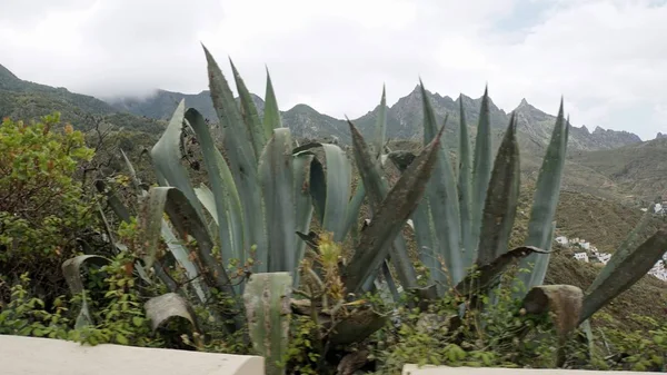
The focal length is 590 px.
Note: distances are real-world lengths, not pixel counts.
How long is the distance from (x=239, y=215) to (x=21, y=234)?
962 millimetres

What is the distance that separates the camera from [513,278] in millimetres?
2057

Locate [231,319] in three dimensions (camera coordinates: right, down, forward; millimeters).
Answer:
(-367, 477, 2115)

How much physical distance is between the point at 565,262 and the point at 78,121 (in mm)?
18442

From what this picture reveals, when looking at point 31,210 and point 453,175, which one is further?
point 31,210

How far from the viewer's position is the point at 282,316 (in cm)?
167

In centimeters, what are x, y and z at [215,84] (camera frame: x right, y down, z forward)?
(-46, -40, 229)

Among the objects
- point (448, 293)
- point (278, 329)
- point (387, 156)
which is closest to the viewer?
point (278, 329)

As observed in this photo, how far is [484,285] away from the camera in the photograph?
2023mm

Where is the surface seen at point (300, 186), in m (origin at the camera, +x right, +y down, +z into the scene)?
(-0.13, 0.00, 2.38)

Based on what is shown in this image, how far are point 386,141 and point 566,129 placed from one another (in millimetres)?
855

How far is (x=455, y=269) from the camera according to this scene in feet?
7.57

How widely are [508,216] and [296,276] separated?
33.3 inches

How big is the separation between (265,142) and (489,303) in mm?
1092

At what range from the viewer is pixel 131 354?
4.87ft

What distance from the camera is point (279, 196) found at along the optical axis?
2129mm

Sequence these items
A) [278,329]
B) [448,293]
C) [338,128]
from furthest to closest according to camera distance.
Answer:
[338,128] → [448,293] → [278,329]

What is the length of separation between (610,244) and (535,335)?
1608 centimetres

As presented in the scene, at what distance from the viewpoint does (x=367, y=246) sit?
1988 millimetres

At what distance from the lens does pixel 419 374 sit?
1393 millimetres

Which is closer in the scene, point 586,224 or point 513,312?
point 513,312

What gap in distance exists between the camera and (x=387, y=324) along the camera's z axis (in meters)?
1.96

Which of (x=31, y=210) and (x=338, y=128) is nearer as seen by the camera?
(x=31, y=210)
